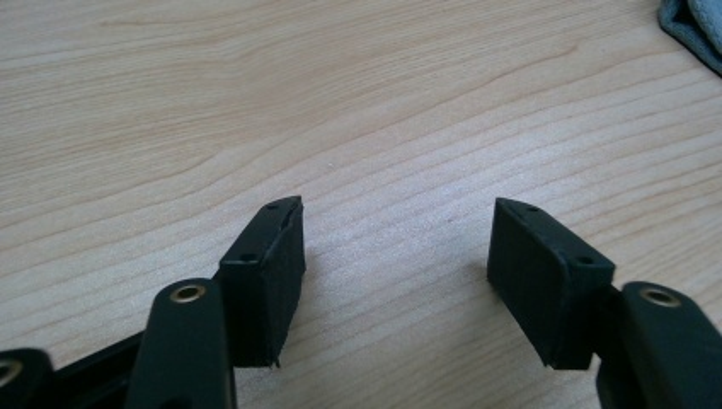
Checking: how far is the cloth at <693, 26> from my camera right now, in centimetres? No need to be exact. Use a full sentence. From the viewpoint of this photo, the cloth at <693, 26> is 16 centimetres away.
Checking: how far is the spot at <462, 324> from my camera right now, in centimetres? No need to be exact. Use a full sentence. From the viewpoint of this photo, the spot at <462, 324> is 10 centimetres away.
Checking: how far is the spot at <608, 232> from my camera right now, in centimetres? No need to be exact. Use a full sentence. From the viewpoint of this photo, the spot at <608, 232> is 11 centimetres away.
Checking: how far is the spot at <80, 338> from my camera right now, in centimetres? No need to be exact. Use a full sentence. From the viewpoint of this photo, the spot at <80, 338> is 10 centimetres away.
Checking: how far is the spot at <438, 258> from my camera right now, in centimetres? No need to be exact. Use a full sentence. From the viewpoint of this photo, the spot at <438, 258> is 11 centimetres away.
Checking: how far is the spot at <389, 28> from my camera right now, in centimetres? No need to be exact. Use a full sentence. From the viewpoint of this photo, the spot at <389, 28> is 17 centimetres away.
